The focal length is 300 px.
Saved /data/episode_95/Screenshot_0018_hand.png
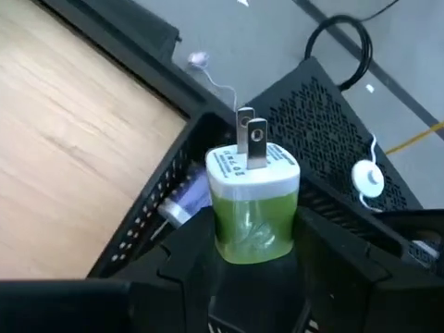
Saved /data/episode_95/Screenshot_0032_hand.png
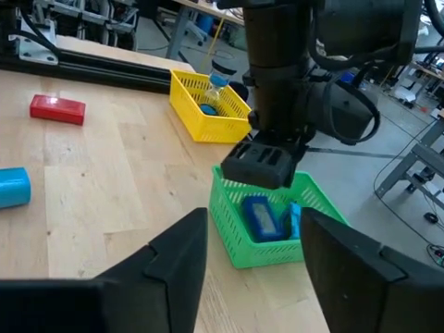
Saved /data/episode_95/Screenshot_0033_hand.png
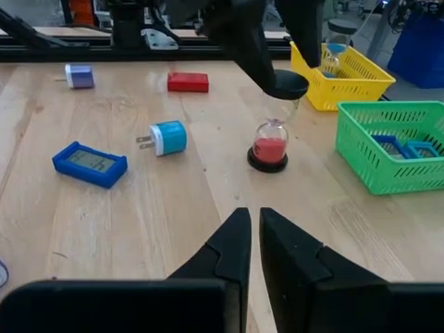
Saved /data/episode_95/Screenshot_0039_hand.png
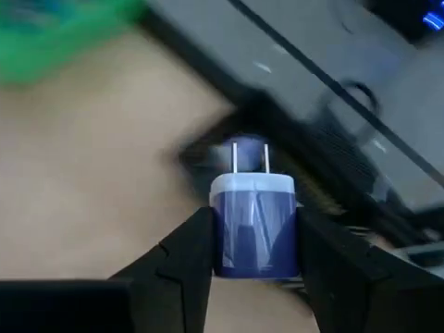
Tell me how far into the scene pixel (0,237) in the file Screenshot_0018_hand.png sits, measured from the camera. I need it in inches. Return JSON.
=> {"estimate_in": 6}
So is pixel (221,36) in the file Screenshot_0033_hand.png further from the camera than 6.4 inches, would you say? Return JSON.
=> {"estimate": true}
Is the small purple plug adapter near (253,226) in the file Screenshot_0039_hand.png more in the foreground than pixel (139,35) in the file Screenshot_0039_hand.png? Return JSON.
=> {"estimate": true}
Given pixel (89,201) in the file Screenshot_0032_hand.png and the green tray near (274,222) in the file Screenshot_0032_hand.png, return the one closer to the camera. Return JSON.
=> {"estimate": "pixel (89,201) in the file Screenshot_0032_hand.png"}
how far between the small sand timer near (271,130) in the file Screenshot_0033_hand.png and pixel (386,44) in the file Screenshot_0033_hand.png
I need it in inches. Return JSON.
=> {"estimate_in": 136}
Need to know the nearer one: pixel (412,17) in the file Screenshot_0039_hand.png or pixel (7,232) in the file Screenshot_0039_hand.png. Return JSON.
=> {"estimate": "pixel (7,232) in the file Screenshot_0039_hand.png"}
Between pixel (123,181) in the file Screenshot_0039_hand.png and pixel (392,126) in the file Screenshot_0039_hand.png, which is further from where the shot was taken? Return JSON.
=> {"estimate": "pixel (392,126) in the file Screenshot_0039_hand.png"}
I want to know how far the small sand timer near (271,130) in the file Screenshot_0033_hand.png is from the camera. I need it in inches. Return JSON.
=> {"estimate_in": 12}
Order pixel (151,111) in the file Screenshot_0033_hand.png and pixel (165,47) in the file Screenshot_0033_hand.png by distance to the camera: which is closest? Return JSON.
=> {"estimate": "pixel (151,111) in the file Screenshot_0033_hand.png"}
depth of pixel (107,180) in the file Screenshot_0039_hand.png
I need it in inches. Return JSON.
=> {"estimate_in": 10}
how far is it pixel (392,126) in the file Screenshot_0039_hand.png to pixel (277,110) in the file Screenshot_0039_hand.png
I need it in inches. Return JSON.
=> {"estimate_in": 57}
